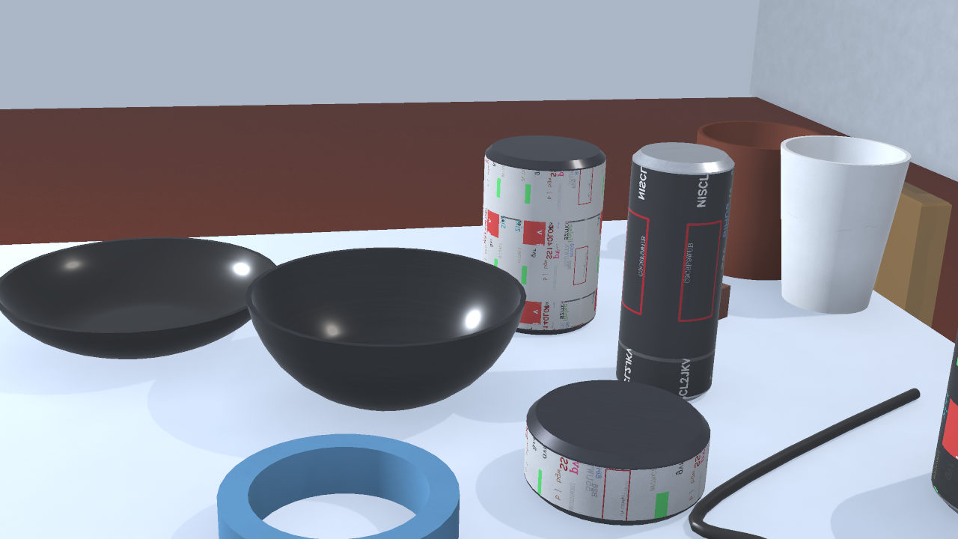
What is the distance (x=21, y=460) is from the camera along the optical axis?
1.833 feet

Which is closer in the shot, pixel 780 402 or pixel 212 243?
pixel 780 402

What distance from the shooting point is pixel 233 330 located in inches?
26.39

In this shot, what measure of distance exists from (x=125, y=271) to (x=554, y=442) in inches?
14.23

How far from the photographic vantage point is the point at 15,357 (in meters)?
0.67

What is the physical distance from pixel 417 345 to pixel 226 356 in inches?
6.46

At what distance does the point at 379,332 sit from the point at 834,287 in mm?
300

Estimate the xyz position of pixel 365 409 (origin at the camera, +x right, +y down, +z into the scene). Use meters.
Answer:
(-0.060, 0.074, 0.619)

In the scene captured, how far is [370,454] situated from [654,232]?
18.9 centimetres

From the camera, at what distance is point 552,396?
0.56m

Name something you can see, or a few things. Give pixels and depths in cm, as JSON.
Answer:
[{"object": "can", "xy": [546, 226], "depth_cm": 69.5}]

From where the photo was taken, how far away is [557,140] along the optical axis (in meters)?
0.74

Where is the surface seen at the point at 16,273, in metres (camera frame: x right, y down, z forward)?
(-0.278, 0.002, 0.705)

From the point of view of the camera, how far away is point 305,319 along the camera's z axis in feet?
2.20

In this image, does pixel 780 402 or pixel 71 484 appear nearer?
pixel 71 484

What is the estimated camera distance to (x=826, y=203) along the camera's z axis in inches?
29.19

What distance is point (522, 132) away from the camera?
4762mm
